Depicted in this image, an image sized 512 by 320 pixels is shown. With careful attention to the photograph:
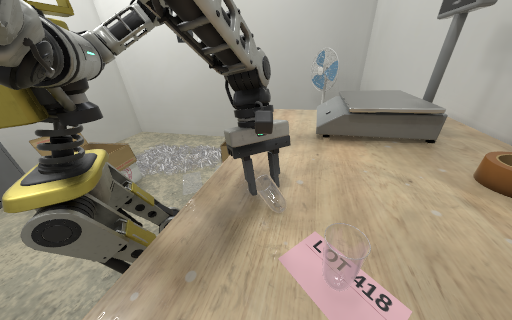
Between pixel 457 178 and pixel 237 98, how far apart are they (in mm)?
482

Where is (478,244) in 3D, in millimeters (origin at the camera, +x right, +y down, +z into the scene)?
(308, 117, 249)

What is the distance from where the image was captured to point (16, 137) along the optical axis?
2096 millimetres

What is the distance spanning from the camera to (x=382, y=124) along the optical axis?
0.532m

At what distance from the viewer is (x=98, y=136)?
9.533 feet

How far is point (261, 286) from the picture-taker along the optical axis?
0.218 m

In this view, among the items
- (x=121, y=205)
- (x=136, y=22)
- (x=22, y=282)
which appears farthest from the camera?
(x=22, y=282)

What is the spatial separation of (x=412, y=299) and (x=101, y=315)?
34.5 cm

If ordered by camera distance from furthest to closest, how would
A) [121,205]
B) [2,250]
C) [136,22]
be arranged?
[2,250] → [121,205] → [136,22]

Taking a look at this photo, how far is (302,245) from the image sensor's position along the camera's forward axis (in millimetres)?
262

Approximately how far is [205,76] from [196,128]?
913mm

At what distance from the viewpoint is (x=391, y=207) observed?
1.042 feet

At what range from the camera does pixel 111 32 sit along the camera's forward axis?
1.946 feet

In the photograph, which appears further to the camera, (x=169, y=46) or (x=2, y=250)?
(x=169, y=46)

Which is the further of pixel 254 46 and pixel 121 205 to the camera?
pixel 121 205

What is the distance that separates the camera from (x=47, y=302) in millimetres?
1010

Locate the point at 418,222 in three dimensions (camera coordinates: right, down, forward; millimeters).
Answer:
(259, 99, 287)

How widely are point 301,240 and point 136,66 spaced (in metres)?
3.788

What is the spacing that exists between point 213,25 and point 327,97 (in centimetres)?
251.7

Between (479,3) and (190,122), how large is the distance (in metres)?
3.272

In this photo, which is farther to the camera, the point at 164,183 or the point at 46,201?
the point at 164,183

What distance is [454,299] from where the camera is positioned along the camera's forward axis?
0.643 feet

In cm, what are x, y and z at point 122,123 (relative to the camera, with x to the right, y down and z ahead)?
(-241.2, -65.9, 325.5)
